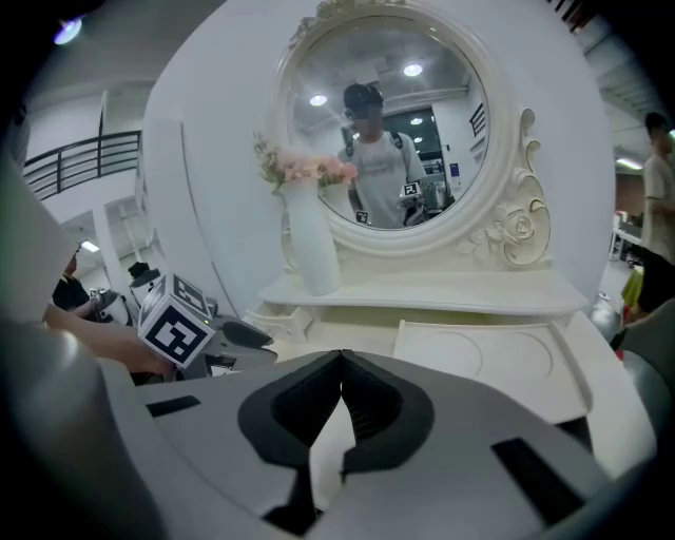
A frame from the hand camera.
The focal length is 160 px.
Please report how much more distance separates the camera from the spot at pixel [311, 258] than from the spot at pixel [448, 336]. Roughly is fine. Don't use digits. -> fourteen centimetres
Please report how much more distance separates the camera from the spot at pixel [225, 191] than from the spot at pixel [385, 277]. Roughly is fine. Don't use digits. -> sixteen centimetres
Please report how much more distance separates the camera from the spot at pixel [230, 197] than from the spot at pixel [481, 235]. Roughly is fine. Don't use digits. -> twenty-seven centimetres
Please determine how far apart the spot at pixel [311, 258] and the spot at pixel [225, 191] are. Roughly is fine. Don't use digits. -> fifty-four centimetres
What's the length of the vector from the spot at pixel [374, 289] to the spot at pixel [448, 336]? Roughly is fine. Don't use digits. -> sixteen centimetres
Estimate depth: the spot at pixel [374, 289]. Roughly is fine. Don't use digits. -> thirty-two centimetres
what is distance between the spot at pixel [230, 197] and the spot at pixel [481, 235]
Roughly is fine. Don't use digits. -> seventy-nine centimetres
